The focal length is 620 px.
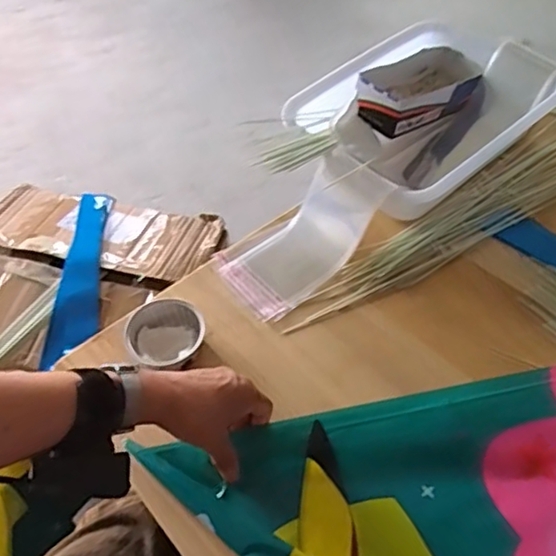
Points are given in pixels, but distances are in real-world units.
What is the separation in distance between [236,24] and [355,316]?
175.5cm

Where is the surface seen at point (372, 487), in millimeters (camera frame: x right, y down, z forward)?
(88, 196, 581)

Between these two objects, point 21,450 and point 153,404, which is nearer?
point 21,450

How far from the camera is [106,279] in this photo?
0.991 metres

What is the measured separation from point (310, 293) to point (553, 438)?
0.294 metres

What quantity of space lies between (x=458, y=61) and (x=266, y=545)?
28.73 inches

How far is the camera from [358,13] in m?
2.116

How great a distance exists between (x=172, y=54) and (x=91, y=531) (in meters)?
1.736

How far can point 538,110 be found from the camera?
783 millimetres

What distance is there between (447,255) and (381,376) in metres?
0.182

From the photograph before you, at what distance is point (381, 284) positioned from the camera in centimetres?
72.5

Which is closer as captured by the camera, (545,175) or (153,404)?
(153,404)

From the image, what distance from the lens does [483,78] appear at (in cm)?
88.9

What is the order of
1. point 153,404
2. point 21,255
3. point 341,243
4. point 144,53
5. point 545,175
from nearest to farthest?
point 153,404
point 341,243
point 545,175
point 21,255
point 144,53

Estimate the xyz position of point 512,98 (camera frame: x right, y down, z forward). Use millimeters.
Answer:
(337, -258, 890)

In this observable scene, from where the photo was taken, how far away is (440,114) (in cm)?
86.3

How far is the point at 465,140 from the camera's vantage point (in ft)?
3.064

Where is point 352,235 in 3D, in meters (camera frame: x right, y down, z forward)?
(0.088, -0.051, 0.733)

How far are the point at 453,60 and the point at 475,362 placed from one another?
49.4cm

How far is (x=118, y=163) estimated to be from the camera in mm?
1687

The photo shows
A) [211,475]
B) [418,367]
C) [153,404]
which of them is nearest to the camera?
[153,404]

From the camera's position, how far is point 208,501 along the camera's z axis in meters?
0.581

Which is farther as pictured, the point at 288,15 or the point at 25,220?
the point at 288,15
